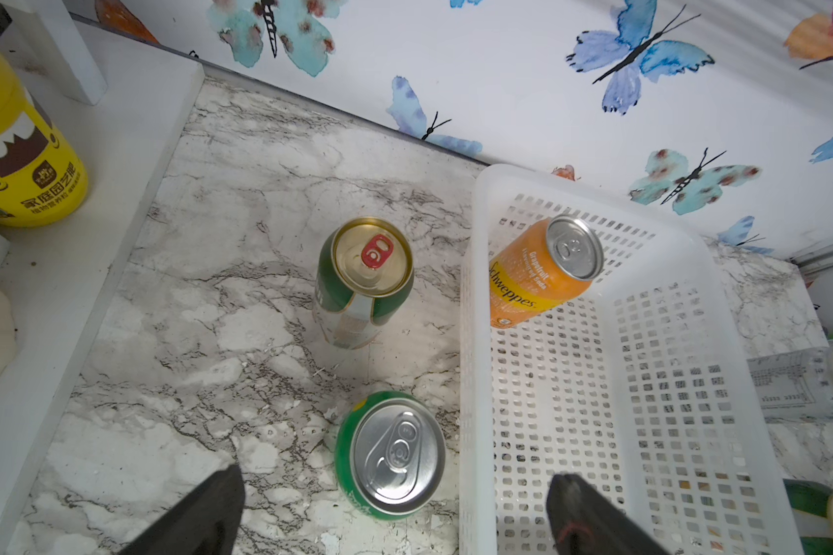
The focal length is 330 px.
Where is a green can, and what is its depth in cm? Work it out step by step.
Pixel: (391, 443)
Edges: (344, 421), (435, 489)
Span in the image = sqrt((435 - 344)^2 + (489 - 421)^2) = 114 px
Actual span: about 5.8 cm
Distance from the camera = focal length * actual span / span in the image = 330 * 5.8 / 114 = 16.8 cm
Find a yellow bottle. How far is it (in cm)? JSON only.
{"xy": [21, 173], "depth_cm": 21.1}
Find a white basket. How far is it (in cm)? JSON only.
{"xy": [614, 388], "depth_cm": 36.7}
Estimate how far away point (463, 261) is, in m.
0.366
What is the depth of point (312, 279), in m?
0.313
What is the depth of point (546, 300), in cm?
26.4
